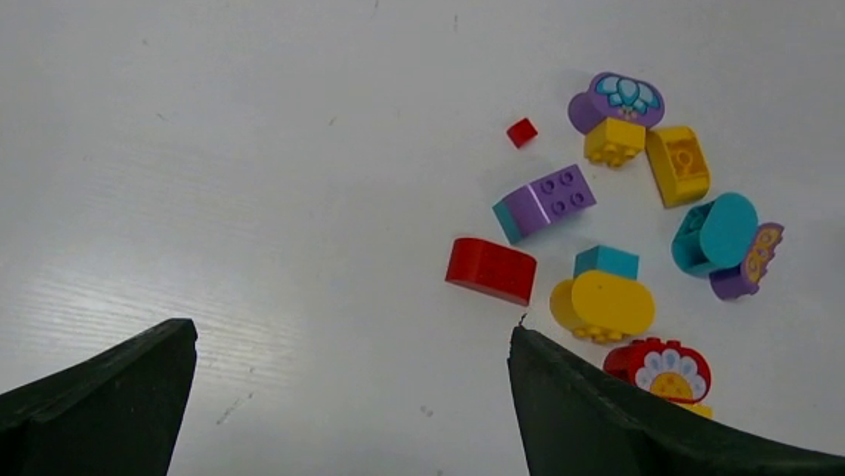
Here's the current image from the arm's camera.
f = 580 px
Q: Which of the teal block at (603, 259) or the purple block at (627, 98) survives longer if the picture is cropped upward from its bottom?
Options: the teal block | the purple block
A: the purple block
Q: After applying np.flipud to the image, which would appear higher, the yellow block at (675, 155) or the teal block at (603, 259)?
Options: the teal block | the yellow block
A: the teal block
